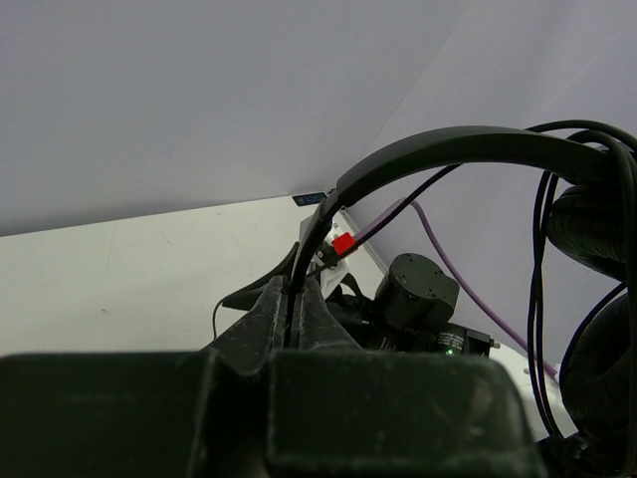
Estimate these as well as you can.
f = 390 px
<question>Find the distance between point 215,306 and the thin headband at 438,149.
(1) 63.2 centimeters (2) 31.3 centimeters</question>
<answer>(1) 63.2 centimeters</answer>
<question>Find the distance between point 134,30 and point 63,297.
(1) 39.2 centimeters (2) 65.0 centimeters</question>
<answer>(1) 39.2 centimeters</answer>
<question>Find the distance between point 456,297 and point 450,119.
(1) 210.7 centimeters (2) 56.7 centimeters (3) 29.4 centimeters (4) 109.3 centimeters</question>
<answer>(2) 56.7 centimeters</answer>
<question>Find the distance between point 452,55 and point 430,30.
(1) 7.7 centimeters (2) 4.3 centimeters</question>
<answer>(1) 7.7 centimeters</answer>
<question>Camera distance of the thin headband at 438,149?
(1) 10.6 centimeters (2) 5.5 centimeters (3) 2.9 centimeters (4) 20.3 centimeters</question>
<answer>(1) 10.6 centimeters</answer>
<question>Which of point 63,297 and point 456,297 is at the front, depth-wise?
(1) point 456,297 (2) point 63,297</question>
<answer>(1) point 456,297</answer>
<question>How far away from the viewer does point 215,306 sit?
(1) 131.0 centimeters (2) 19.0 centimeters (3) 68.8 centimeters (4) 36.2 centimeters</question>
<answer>(3) 68.8 centimeters</answer>
